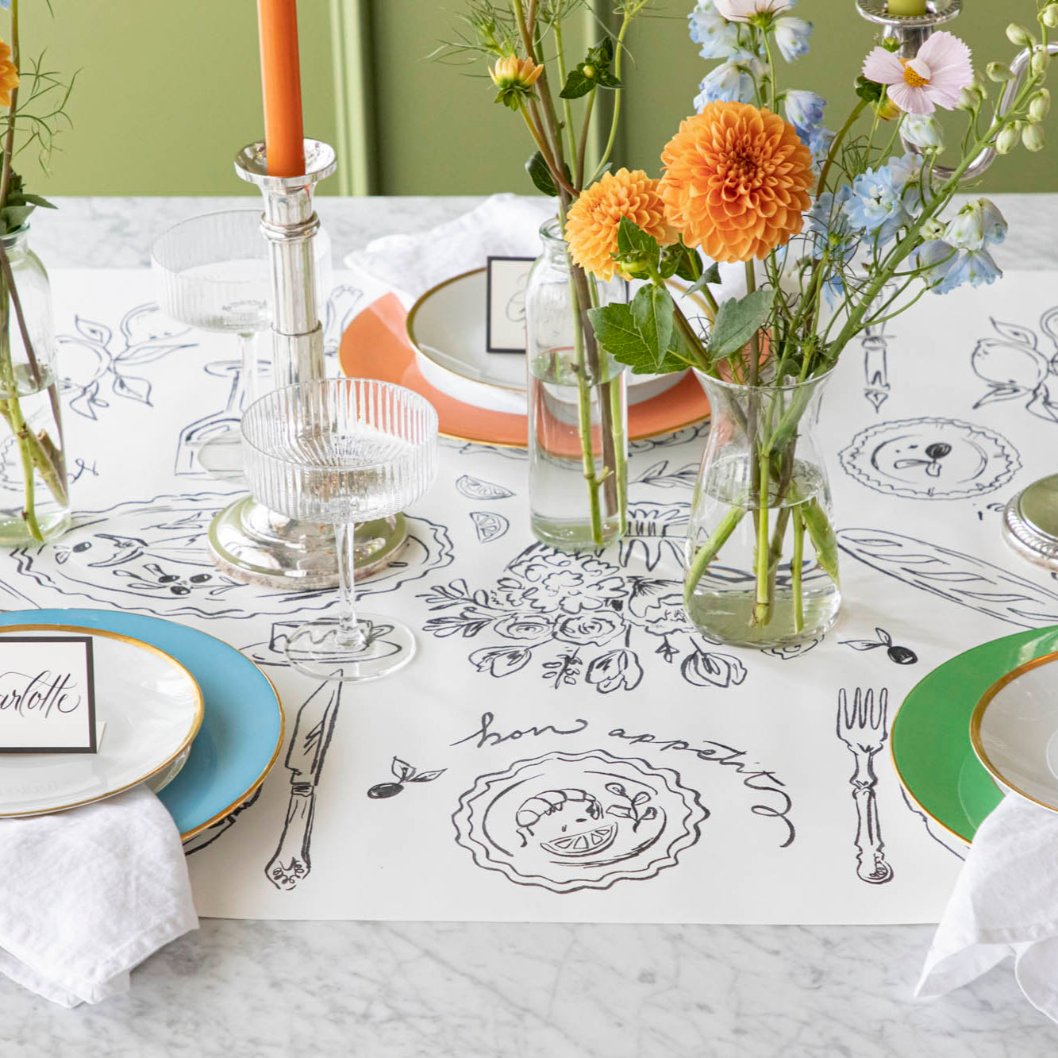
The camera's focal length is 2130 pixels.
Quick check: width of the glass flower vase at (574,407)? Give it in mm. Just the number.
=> 55
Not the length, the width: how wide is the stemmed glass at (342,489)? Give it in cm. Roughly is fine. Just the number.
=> 9
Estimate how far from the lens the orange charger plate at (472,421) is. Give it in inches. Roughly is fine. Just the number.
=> 53
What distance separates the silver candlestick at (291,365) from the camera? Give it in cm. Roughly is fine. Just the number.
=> 121
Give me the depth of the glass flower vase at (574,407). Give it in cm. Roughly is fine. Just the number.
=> 121
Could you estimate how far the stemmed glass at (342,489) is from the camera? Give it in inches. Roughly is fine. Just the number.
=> 44
